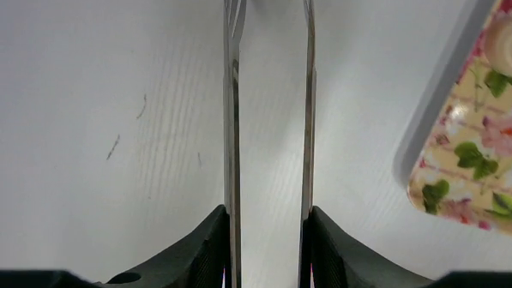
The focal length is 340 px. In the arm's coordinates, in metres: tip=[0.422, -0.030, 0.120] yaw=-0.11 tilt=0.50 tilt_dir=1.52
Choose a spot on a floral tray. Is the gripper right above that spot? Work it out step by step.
Floral tray: pixel (481, 171)
Spot straight below the gripper: (273, 148)
Offset right in the image ≈ 0.152 m
Offset up in the image ≈ -0.014 m
Image right, in the arm's axes = (cos(yaw), sin(yaw)) = (cos(-0.11), sin(-0.11)) = (0.994, -0.110)
Image up, in the arm's axes = (-sin(yaw), cos(yaw)) = (0.110, 0.994)
Move = offset right · image right + offset up · image up = 0.152 · (0.994, -0.110) + (-0.014) · (0.110, 0.994) = (0.150, -0.031) m
New position = tip + move = (0.422, -0.030) + (0.150, -0.031) = (0.572, -0.061) m
Distance to move = √(0.150² + (-0.031)²) = 0.153 m
Lined up (within 0.02 m)? 0.153 ≥ 0.02, so no
